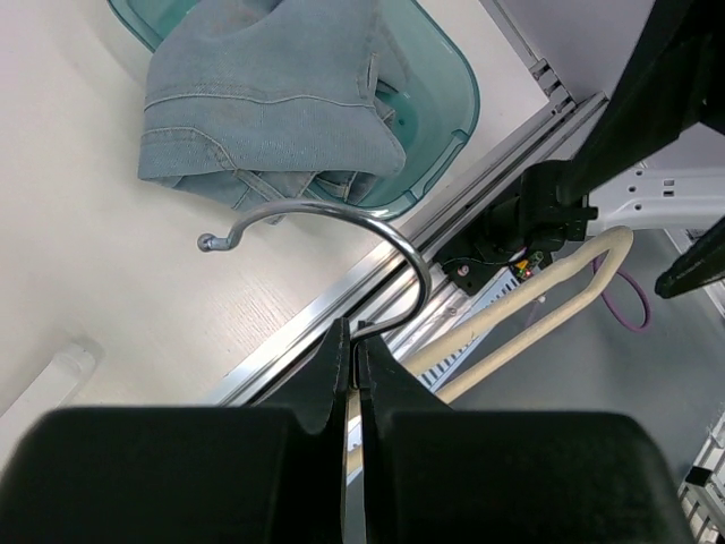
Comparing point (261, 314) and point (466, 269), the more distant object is point (466, 269).
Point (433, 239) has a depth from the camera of 54.5cm.
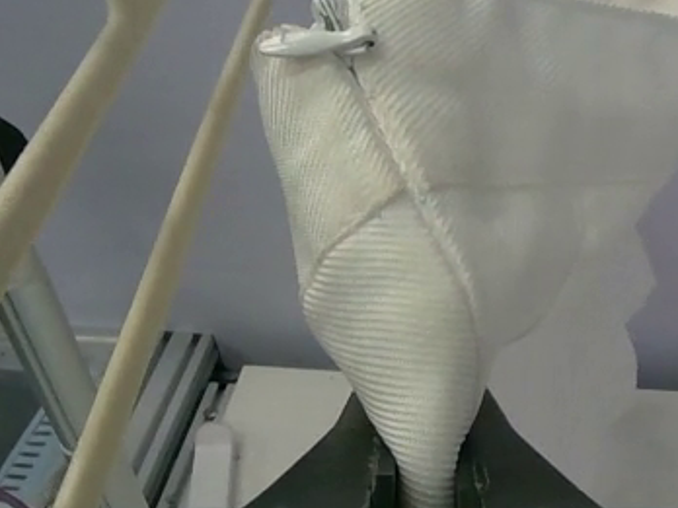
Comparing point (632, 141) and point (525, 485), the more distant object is point (632, 141).
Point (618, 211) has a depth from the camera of 12.3cm.
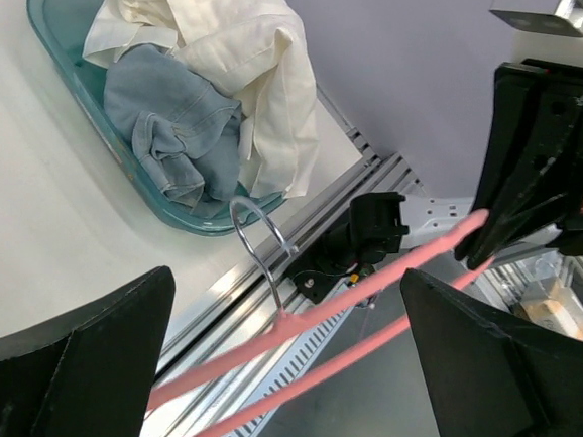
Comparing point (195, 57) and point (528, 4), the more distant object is point (195, 57).
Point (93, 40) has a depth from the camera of 46.6cm.
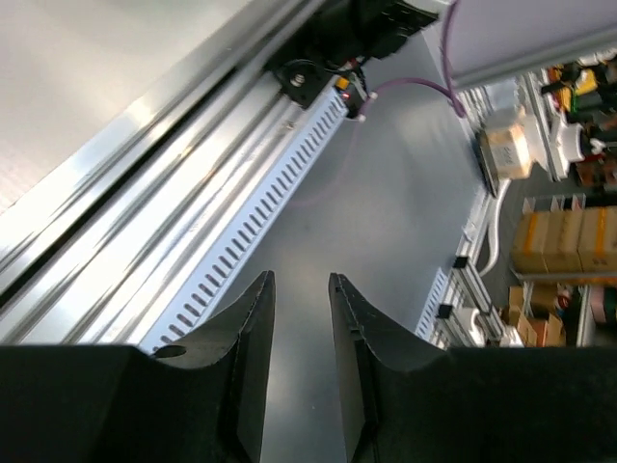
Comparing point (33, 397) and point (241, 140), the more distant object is point (241, 140).
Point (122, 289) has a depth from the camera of 29.8cm.
